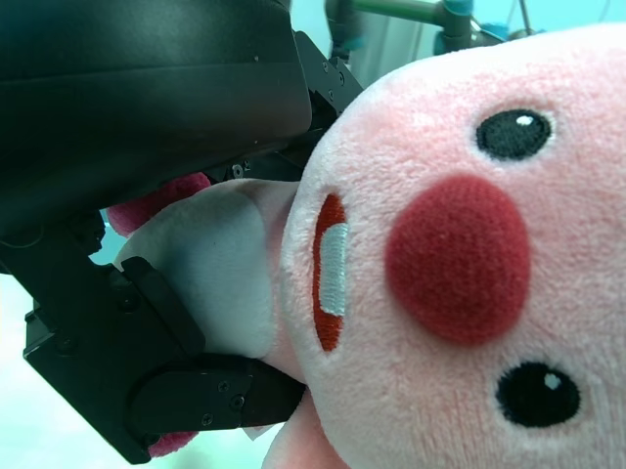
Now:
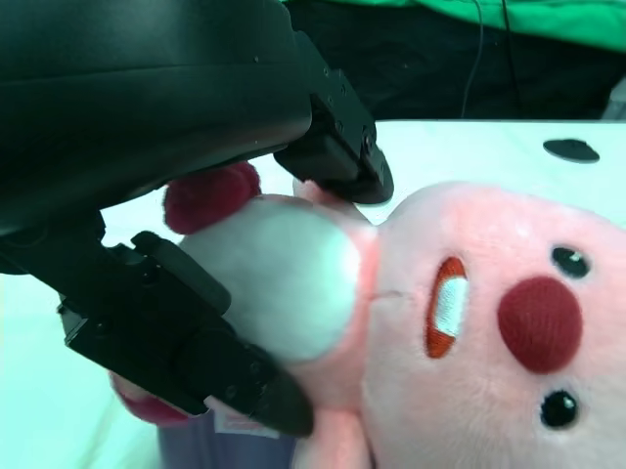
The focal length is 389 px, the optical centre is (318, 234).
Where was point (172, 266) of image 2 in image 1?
on the gripper
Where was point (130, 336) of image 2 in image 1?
on the gripper
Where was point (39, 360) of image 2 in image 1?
out of view
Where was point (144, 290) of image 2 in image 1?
on the gripper
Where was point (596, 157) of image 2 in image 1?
out of view
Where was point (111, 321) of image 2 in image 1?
on the gripper
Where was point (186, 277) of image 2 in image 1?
on the gripper
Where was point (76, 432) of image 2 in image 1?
out of view
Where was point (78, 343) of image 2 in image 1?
on the gripper
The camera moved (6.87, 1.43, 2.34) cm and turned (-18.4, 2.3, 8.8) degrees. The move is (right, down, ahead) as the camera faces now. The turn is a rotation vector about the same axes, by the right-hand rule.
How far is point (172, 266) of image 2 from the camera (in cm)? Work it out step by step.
Match in image 1: it moves with the camera, so can't triangulate
Depth ≈ 8.5 cm
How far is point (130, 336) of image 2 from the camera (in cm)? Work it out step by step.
Match in image 1: it moves with the camera, so can't triangulate
Depth ≈ 8.0 cm
